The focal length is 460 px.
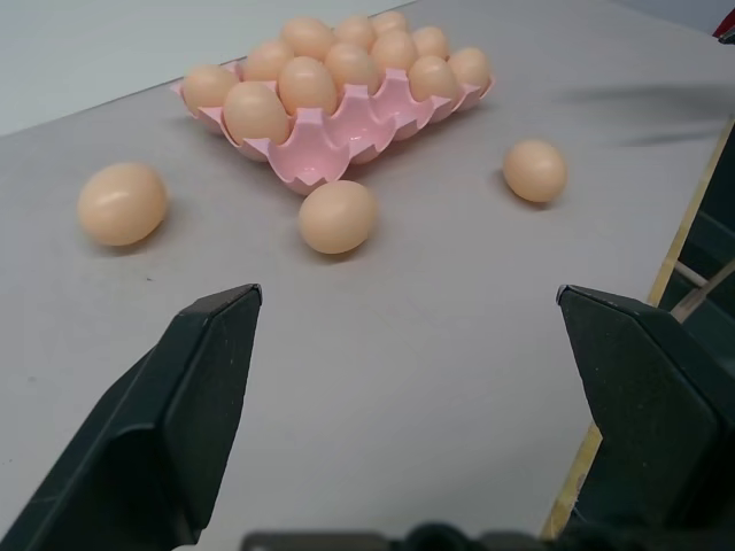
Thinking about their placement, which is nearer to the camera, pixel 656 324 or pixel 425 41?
pixel 656 324

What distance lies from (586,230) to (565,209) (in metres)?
0.021

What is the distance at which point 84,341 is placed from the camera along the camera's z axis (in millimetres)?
199

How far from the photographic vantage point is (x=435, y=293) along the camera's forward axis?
0.244 meters

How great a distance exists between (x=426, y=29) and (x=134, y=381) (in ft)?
1.301

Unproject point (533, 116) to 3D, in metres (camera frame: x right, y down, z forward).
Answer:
(0.145, -0.142, 0.395)

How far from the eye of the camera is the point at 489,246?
0.904ft

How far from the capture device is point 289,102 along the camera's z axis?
0.297 meters

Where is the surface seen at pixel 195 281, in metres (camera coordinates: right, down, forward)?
(-0.087, 0.002, 0.229)

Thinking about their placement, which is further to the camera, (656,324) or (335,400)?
(335,400)

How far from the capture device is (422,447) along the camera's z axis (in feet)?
0.614

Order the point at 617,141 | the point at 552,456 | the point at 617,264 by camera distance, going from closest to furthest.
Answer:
1. the point at 552,456
2. the point at 617,264
3. the point at 617,141

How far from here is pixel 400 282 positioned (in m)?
0.245

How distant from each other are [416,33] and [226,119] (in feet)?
0.646

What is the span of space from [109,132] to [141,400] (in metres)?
0.304

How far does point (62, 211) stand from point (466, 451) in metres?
0.245

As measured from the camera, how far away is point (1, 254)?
224 mm

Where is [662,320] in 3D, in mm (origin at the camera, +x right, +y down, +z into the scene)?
(50, 7, 76)

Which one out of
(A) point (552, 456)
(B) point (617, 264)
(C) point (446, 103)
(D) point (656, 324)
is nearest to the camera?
(D) point (656, 324)

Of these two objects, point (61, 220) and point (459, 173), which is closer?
point (61, 220)

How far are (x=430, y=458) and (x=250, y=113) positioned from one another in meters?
0.215

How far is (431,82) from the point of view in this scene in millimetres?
323

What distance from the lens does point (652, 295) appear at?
267 mm
